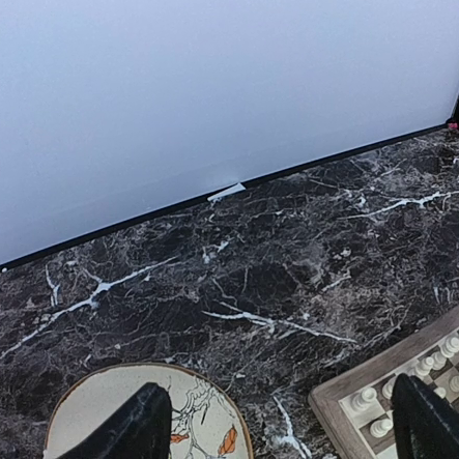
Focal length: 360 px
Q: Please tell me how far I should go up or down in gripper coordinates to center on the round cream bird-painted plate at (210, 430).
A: down 20.6cm
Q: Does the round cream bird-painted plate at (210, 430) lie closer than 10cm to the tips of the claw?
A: no
